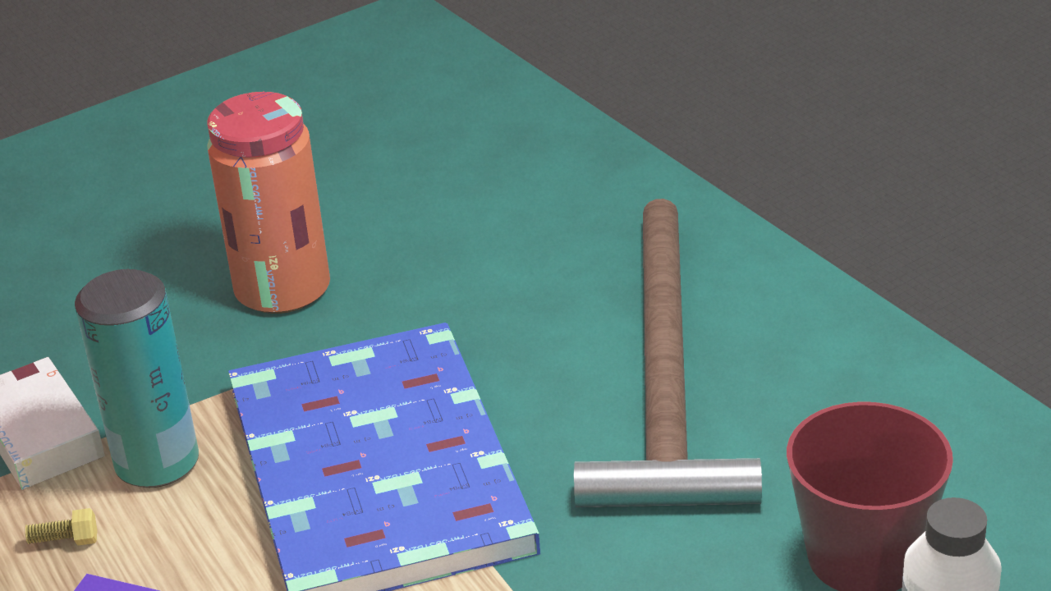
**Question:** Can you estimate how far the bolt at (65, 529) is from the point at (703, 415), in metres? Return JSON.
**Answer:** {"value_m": 0.40}

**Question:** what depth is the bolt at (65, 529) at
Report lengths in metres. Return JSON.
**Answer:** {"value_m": 1.18}

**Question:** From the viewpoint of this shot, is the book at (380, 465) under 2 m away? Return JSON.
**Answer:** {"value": true}

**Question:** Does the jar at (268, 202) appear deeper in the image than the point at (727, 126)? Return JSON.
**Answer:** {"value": false}

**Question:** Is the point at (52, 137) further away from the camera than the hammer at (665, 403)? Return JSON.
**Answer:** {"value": true}

